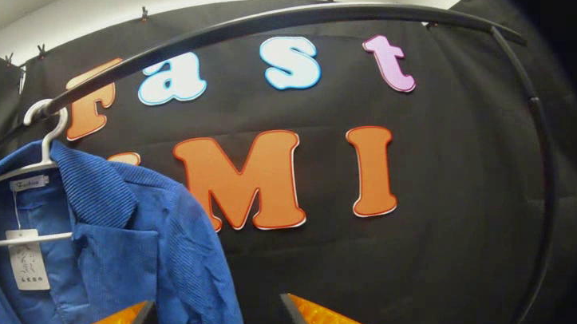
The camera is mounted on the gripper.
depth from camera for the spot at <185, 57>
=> around 0.773m
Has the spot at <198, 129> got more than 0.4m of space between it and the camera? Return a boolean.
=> true
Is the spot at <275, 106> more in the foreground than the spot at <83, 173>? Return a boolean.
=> false
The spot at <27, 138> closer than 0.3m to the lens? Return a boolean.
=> false
